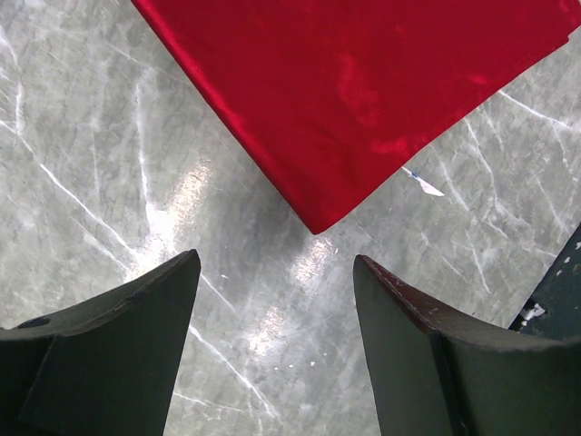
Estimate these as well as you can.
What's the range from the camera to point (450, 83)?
23.1 cm.

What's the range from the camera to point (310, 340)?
25.1 cm.

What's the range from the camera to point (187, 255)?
14.0 cm.

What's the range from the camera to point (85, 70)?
21.3 cm.

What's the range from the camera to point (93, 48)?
21.1 cm.

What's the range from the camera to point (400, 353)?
8.9 cm.

